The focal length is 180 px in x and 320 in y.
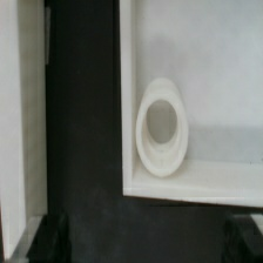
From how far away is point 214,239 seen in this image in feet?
0.506

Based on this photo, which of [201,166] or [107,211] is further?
[107,211]

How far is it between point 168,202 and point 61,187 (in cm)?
9.3

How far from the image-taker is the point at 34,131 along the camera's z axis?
140 mm

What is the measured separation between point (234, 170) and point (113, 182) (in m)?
0.092

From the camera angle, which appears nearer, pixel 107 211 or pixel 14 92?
pixel 14 92

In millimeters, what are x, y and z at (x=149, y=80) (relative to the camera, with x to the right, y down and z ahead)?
(12, -20, 137)

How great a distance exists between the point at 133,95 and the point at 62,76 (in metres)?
0.062

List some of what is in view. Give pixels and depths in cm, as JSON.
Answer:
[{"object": "round corner socket", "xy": [162, 127], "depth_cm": 14.1}, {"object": "white strip", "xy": [12, 117], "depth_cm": 12.5}]

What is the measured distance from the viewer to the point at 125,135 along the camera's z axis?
116 millimetres

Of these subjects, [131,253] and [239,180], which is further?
[131,253]

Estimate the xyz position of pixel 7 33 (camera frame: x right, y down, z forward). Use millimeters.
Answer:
(-79, -34, 117)

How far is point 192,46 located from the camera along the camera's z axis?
0.130m

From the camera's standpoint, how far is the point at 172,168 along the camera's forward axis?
0.118 meters

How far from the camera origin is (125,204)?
15.9 cm

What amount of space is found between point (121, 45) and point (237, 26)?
0.079 meters

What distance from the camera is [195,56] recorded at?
0.131 meters

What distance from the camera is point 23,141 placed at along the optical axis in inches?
5.06
